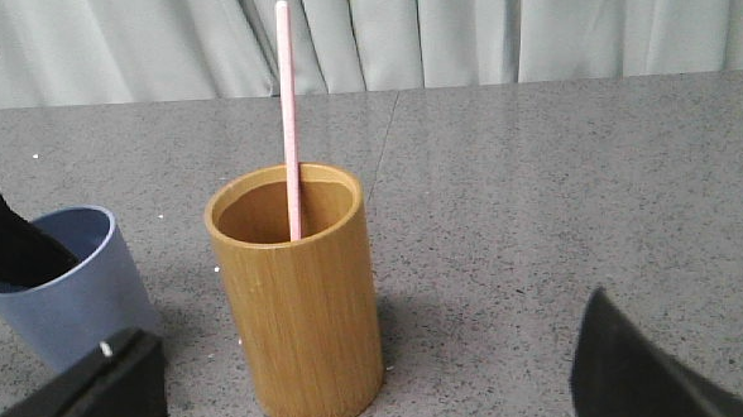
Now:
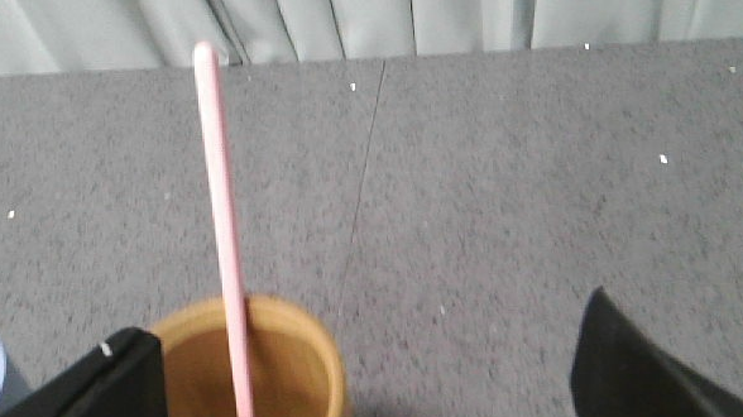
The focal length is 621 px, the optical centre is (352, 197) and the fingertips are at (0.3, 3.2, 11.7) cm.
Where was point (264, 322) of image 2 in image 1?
[310, 176]
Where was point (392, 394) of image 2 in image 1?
[396, 289]
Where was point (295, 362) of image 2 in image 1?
[328, 206]
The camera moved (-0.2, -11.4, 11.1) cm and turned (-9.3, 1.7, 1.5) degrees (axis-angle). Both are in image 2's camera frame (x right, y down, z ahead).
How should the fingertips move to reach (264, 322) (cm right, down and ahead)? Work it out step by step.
Same point in image 1: (310, 176)
Lens distortion: small
With the camera's turn undone = (310, 176) rotated by (9.3, -1.7, -1.5) degrees = (289, 75)
Shift in y = 75 - 322 = -247 px
Pixels from centre = 75 - 197 = -122 px
Depth = (focal length · move down - pixels from centre · move ahead) / shift = (621 · (-11.4) - (-122) · 11.1) / (-247) = (-7079.4 - (-1354.2)) / (-247) = -5725.2 / (-247) = 23.2 cm
Right of the camera = (x - centre x) · depth / focal length = (264 - 352) · 23.2 / 621 = -3.3 cm
Down from the camera = (y - centre y) · depth / focal length = (322 - 197) · 23.2 / 621 = 4.7 cm
From the fingertips = (right, down, depth) - fingertips = (-3.3, 4.7, 23.2) - (0.3, 3.2, 11.7) = (-3.6, 1.5, 11.5) cm
Would closing now pinch that exact spot? no
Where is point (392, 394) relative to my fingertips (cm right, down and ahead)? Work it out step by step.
Same point in image 1: (396, 289)
Lens distortion: small
With the camera's turn undone = (396, 289) rotated by (9.3, -1.7, -1.5) degrees = (378, 187)
Shift in y = 187 - 394 = -207 px
Pixels from centre = 187 - 197 = -10 px
Depth = (focal length · move down - pixels from centre · move ahead) / shift = (621 · (-11.4) - (-10) · 11.1) / (-207) = (-7079.4 - (-111)) / (-207) = -6968.4 / (-207) = 33.7 cm
Right of the camera = (x - centre x) · depth / focal length = (392 - 352) · 33.7 / 621 = 2.2 cm
Down from the camera = (y - centre y) · depth / focal length = (394 - 197) · 33.7 / 621 = 10.7 cm
From the fingertips = (right, down, depth) - fingertips = (2.2, 10.7, 33.7) - (0.3, 3.2, 11.7) = (1.9, 7.5, 22.0) cm
Would closing now pinch that exact spot? no
